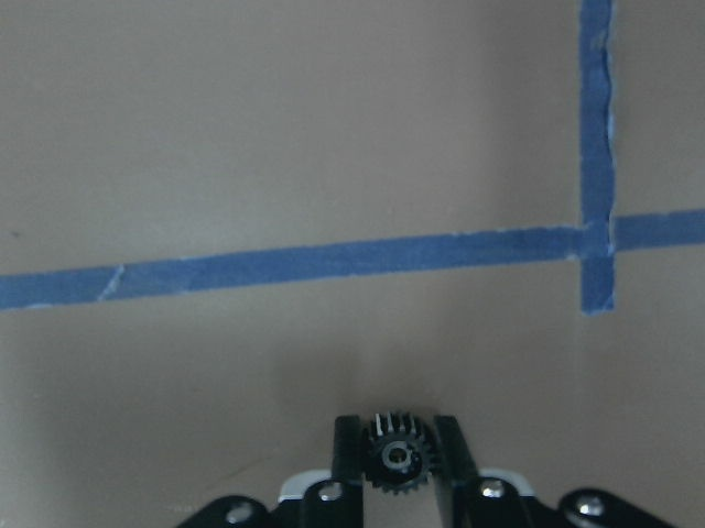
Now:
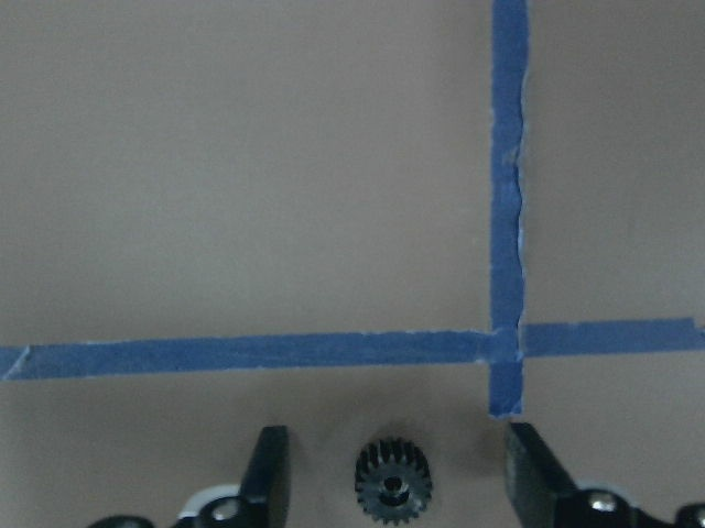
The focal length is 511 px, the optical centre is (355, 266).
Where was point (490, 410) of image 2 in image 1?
[582, 307]
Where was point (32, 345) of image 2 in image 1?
[126, 264]
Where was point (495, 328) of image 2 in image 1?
[586, 222]
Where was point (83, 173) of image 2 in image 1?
[168, 85]
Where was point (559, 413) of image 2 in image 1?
[652, 306]
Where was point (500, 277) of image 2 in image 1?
[591, 169]
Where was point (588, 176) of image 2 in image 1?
[678, 59]
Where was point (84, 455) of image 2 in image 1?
[182, 373]
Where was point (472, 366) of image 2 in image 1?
[563, 263]
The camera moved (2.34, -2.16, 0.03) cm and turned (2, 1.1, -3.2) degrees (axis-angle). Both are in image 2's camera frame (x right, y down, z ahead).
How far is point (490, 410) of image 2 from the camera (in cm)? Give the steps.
In image 1: (582, 307)
Lens distortion: small
Corrected for the turn = (582, 307) rotated by (-2, -1.1, 3.2) degrees = (568, 337)
Shift in x = 568 - 490 = 78 px
Pixels from centre = 568 - 355 = 213 px
Depth = (focal length * move right - pixels from centre * move ahead) / shift = (511 * 2.34 - 213 * 0.03) / 78 = (1195.74 - 6.39) / 78 = 1189.35 / 78 = 15.2 cm
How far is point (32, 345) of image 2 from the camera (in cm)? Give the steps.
In image 1: (126, 264)
Lens distortion: small
Corrected for the turn = (126, 264) rotated by (-2, -1.1, 3.2) degrees = (114, 269)
Shift in x = 114 - 32 = 82 px
Pixels from centre = 114 - 355 = -241 px
Depth = (focal length * move right - pixels from centre * move ahead) / shift = (511 * 2.34 - (-241) * 0.03) / 82 = (1195.74 - (-7.23)) / 82 = 1202.97 / 82 = 14.7 cm
